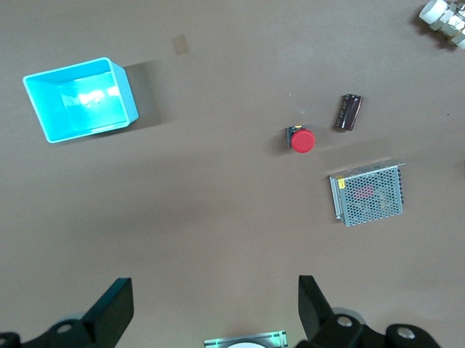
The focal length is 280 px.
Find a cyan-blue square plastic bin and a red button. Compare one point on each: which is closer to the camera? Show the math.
Cyan-blue square plastic bin: pixel (83, 99), depth: about 51.1 cm
Red button: pixel (302, 139), depth: about 45.6 cm
Depths: 45.6 < 51.1
Closer to the camera: red button
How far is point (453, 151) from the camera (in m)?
0.534
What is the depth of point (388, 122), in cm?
52.1
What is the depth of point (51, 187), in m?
0.560
